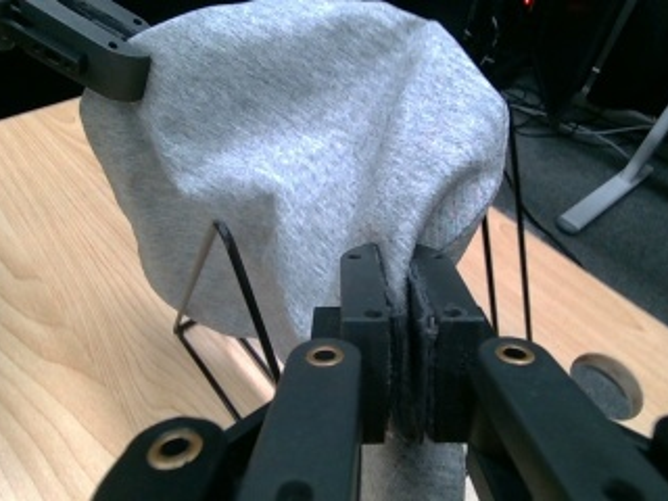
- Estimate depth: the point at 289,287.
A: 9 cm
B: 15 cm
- B
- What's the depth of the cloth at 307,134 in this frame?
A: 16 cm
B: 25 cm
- A
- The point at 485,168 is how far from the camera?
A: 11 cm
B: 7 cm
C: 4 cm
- A
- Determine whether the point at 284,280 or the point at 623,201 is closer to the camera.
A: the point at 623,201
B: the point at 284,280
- B
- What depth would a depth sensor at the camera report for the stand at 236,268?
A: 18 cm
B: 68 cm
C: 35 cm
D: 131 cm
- A
